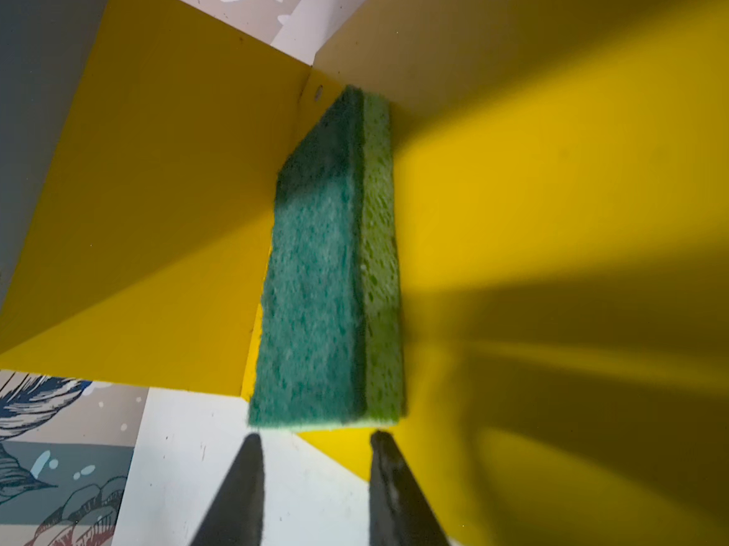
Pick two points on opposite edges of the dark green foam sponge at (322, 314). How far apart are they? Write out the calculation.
Actual size ≈ 11.3 cm
Endpoints: (314, 128), (327, 427)
Size in pixels = √((327 - 314)² + (427 - 128)²) = 299 px
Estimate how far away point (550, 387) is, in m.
0.09
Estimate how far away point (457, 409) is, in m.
0.10
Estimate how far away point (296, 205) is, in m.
0.18
